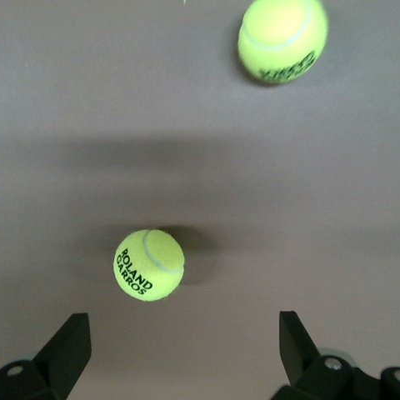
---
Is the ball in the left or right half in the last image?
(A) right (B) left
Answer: A
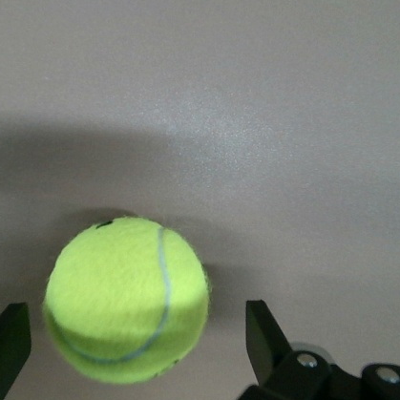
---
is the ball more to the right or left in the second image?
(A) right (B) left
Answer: B
